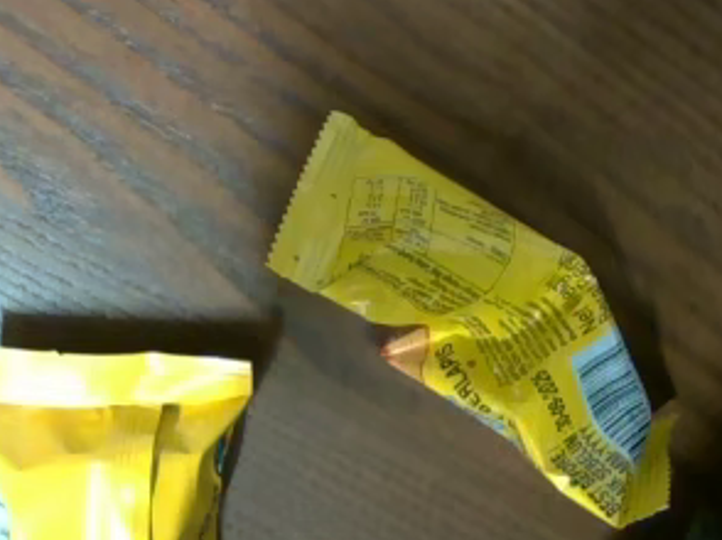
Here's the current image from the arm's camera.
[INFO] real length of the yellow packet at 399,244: 0.10 meters
